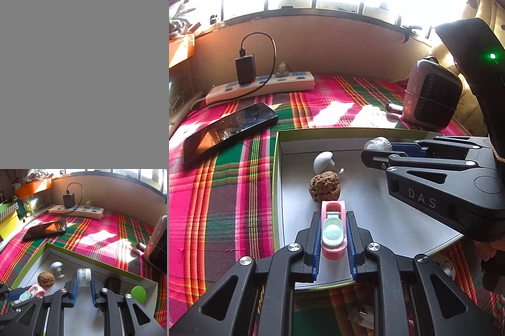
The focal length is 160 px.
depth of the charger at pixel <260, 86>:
274 mm
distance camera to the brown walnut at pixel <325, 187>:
132 mm
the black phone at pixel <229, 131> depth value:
187 mm
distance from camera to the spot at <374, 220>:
143 mm
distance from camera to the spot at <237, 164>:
164 mm
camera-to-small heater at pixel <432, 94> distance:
225 mm
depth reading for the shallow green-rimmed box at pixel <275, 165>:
128 mm
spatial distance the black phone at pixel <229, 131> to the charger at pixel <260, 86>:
145 mm
